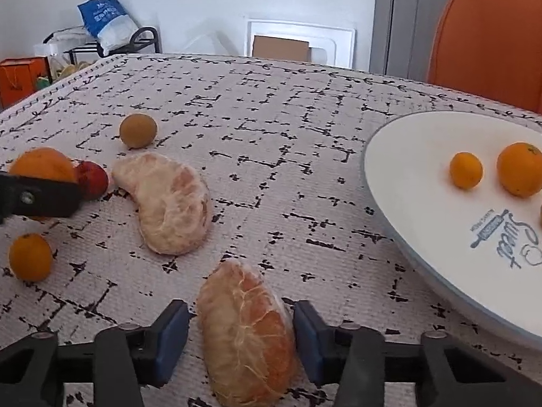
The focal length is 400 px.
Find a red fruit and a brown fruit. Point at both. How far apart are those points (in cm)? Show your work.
Red fruit: at (93, 179), depth ≈ 23.1 cm
Brown fruit: at (138, 131), depth ≈ 27.4 cm
Offset in the image plane ≈ 4.2 cm
Depth offset = 27.4 − 23.1 = 4.3 cm
Total distance = √(offset in the image plane² + depth offset²) = √(4.2² + 4.3²) = 6.0 cm
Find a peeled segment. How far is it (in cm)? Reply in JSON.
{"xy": [247, 337], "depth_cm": 11.9}
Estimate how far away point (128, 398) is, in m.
0.064
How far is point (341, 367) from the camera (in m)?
0.091
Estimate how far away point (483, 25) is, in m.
0.503
